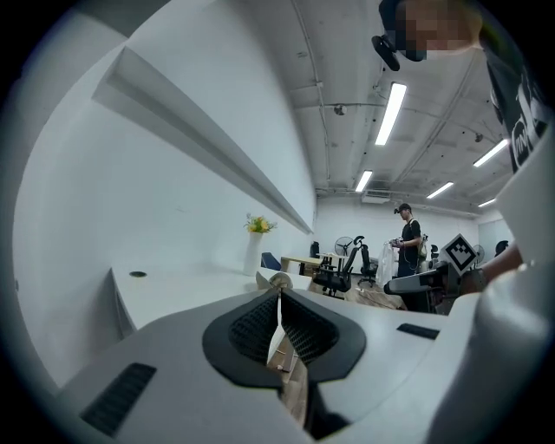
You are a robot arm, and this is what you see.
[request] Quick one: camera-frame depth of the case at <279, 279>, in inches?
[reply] 21.3 inches.
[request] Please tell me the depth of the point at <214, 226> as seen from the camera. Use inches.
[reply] 32.4 inches.
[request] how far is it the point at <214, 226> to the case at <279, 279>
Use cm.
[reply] 56.1 centimeters.
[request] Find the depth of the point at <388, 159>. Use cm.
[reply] 288.9 centimeters.
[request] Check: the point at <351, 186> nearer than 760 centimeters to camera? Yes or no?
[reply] Yes.
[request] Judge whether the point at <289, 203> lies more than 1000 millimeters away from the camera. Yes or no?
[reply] Yes.
